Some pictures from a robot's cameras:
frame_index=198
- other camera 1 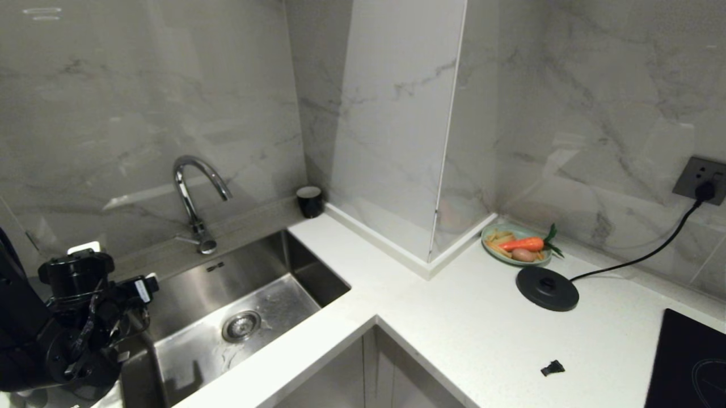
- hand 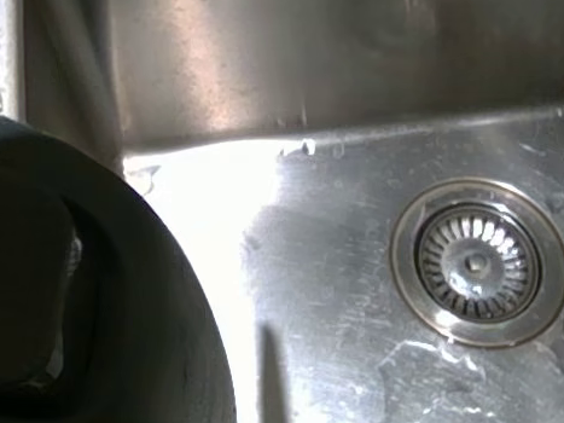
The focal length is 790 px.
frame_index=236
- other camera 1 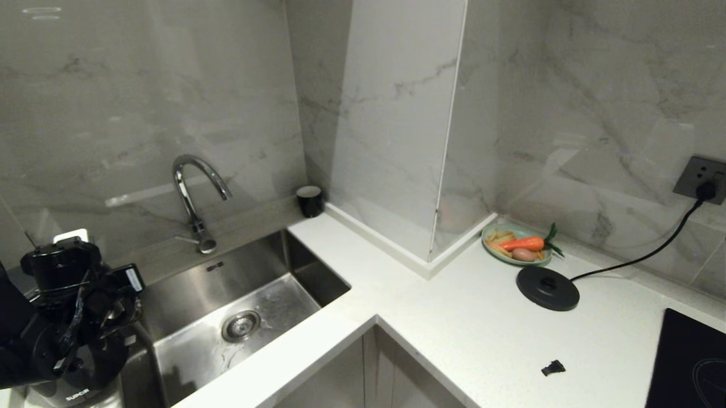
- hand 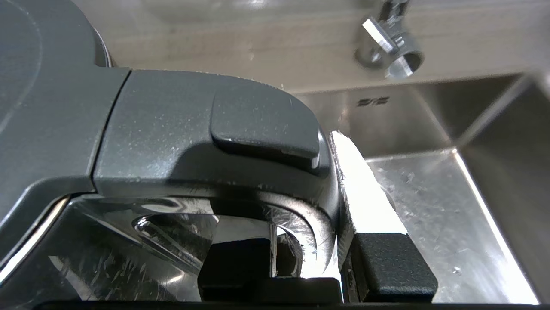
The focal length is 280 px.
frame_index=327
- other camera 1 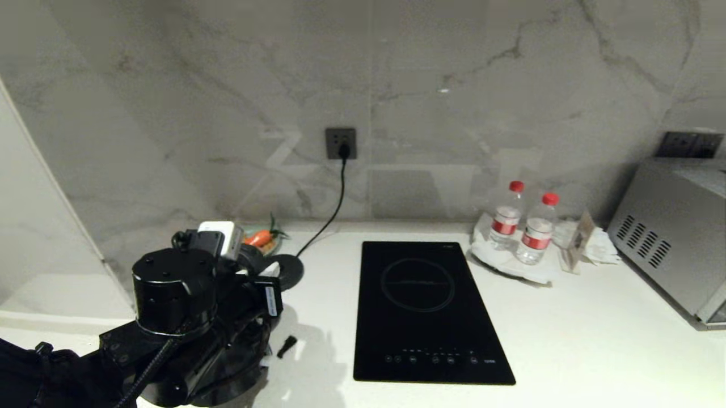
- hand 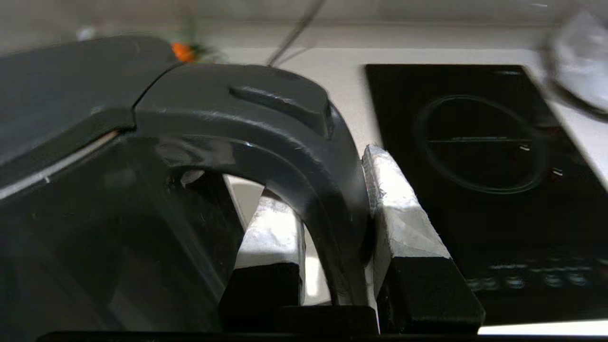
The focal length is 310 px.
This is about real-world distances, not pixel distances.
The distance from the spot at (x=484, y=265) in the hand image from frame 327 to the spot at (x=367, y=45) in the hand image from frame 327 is 41.8 centimetres.
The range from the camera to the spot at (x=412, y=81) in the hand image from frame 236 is 38.9 centimetres.
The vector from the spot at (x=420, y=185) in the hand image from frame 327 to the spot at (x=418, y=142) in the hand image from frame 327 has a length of 7.9 centimetres.
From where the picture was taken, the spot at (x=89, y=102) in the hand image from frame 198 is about 46.2 centimetres away.
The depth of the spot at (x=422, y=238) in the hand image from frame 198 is 53.7 centimetres.
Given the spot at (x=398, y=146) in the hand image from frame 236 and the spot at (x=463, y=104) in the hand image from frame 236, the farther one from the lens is the spot at (x=398, y=146) in the hand image from frame 236.
